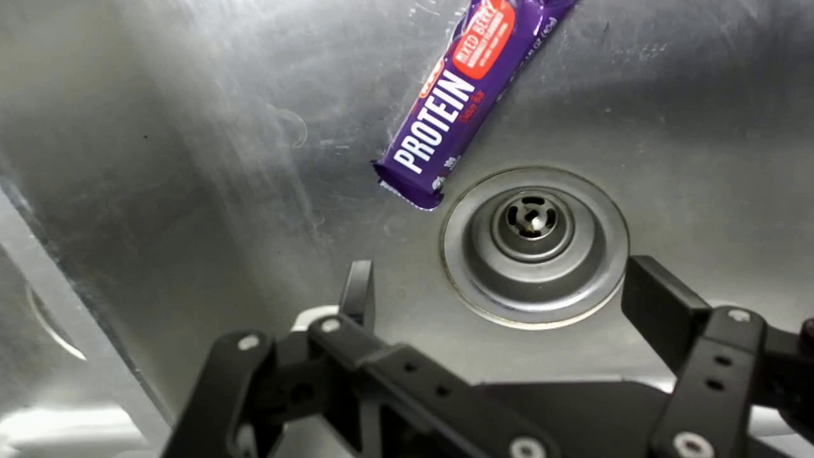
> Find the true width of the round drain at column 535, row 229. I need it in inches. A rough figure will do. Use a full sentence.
The round drain at column 535, row 229 is roughly 4in across.
